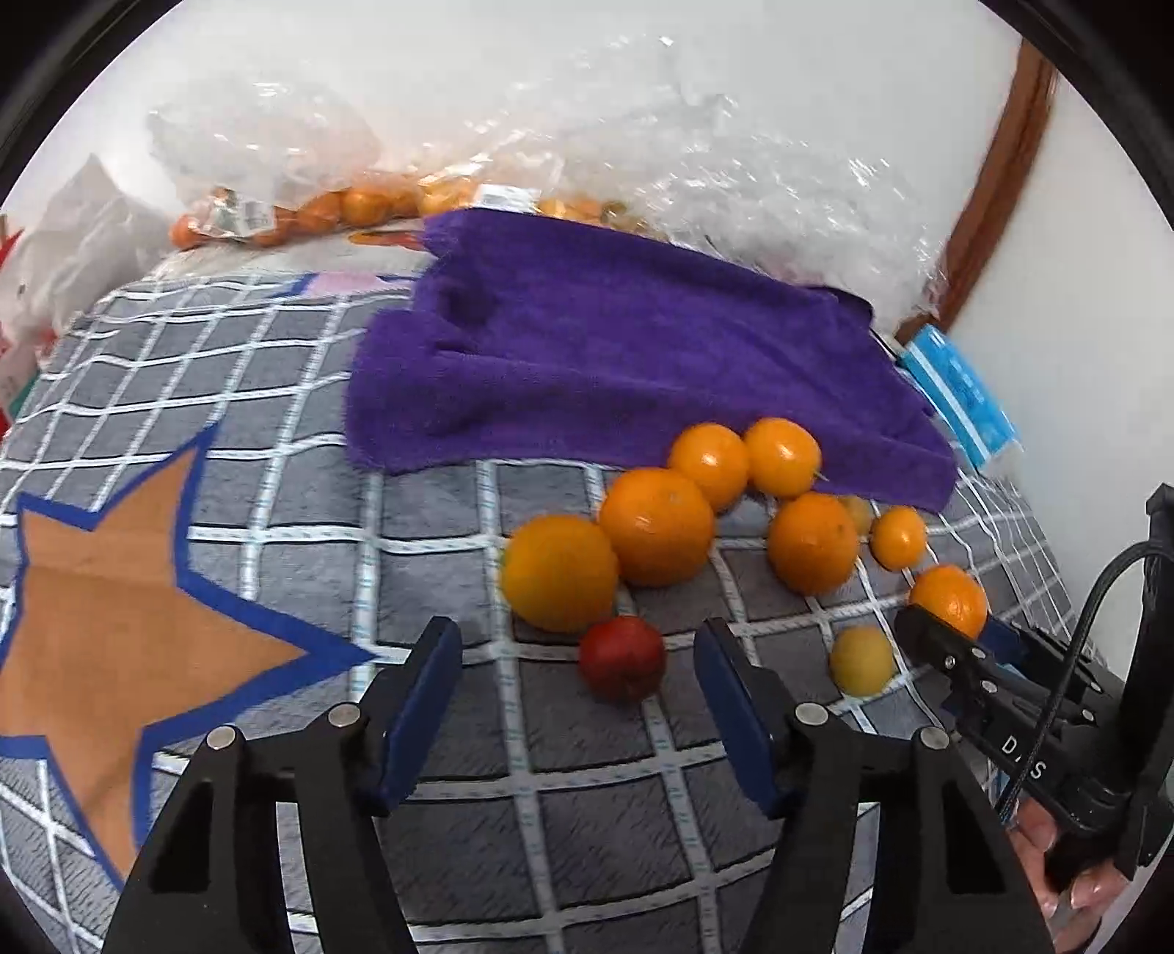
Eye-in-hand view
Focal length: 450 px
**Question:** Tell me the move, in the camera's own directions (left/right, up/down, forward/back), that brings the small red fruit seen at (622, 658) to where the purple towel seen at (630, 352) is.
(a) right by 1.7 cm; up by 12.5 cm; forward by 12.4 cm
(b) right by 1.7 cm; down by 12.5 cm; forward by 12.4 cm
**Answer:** a

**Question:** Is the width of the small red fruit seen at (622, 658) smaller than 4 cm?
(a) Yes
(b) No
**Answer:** a

